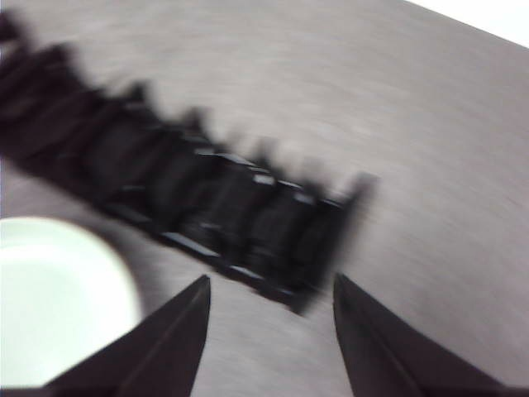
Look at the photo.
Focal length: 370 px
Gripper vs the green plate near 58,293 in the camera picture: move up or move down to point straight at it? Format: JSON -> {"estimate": "down"}
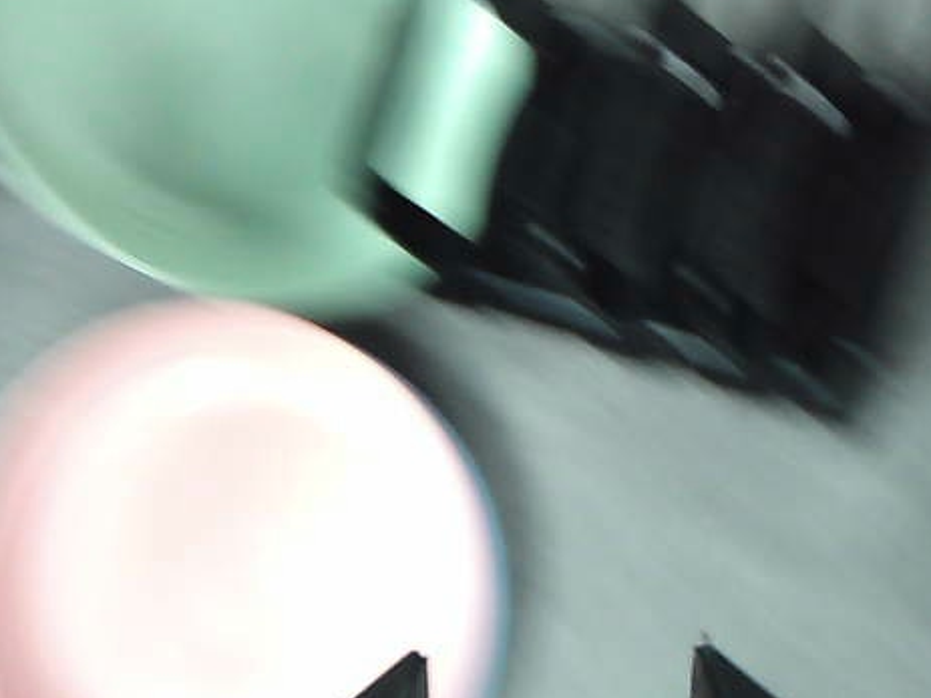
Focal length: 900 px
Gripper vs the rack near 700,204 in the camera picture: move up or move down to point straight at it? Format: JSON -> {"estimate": "up"}
